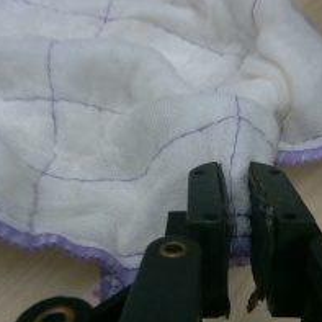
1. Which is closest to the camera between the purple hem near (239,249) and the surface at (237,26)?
the purple hem near (239,249)
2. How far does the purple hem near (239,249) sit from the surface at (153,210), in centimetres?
3.3 centimeters
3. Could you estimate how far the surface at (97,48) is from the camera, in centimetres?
17.1 centimeters
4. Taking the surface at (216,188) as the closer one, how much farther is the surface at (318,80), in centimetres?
4.2 centimeters
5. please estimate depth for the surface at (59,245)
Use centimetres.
11.9 centimeters
